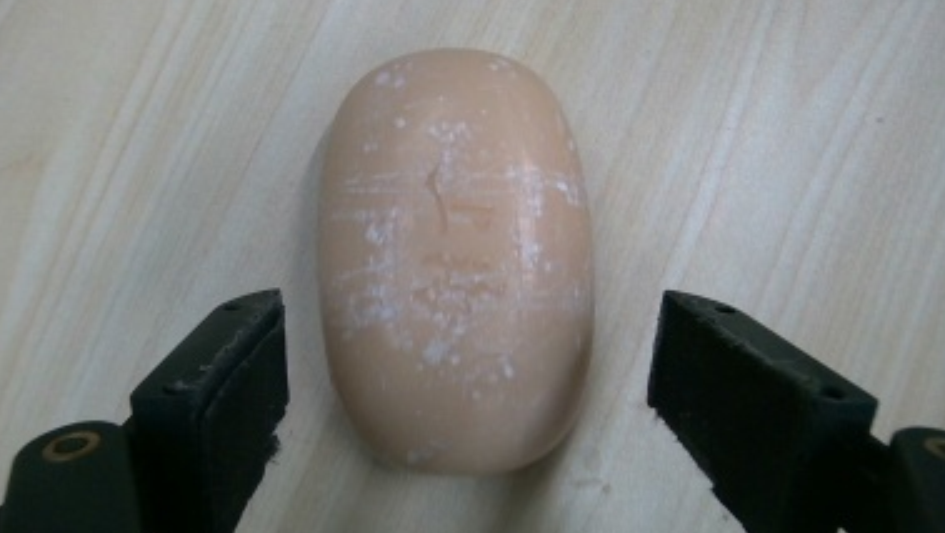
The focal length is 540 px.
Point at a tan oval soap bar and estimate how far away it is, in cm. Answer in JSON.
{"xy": [456, 228], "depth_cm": 10.6}
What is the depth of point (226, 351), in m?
0.075
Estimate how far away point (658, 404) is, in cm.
9.7
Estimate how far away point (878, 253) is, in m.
0.132
